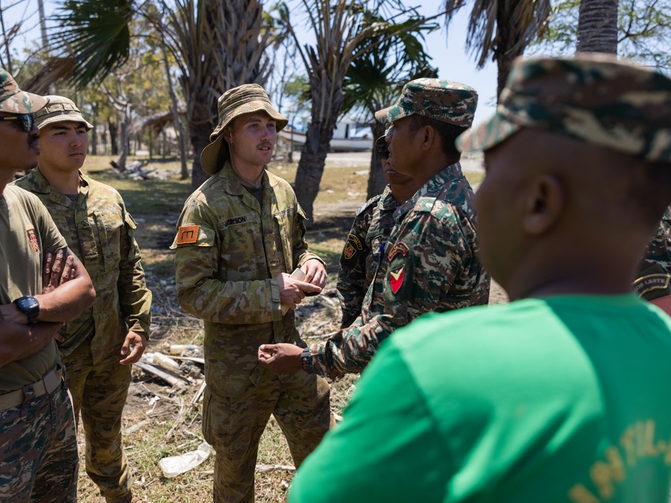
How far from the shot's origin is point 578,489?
755 millimetres

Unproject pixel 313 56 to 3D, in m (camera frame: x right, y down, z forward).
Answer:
(-0.37, -3.28, 8.91)

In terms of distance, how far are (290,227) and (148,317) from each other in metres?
1.07

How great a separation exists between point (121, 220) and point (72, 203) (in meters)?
0.28

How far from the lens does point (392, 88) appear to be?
9832 millimetres

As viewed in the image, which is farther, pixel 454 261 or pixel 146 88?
pixel 146 88

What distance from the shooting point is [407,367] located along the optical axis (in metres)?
0.78

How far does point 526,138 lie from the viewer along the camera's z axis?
0.89 m

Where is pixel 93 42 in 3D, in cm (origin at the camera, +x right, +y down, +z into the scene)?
(-337, -292, 739)

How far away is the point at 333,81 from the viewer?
8907 mm

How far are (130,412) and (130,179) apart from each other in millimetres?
19548

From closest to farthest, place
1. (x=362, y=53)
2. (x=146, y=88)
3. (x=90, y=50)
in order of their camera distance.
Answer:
1. (x=90, y=50)
2. (x=362, y=53)
3. (x=146, y=88)

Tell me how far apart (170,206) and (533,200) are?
45.0 ft

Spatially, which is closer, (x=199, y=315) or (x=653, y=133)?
(x=653, y=133)

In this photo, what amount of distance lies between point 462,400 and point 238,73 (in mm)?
7965

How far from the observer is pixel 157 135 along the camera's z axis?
2711cm

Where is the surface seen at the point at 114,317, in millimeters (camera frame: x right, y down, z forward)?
(-1312, 394, 3142)

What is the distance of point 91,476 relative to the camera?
316 cm

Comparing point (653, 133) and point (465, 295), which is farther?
point (465, 295)

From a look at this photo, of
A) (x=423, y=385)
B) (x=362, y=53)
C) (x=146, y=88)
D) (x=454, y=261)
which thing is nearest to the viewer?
(x=423, y=385)

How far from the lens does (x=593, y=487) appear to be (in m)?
0.76

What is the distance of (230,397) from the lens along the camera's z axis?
2.89m

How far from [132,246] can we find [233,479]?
1504 mm
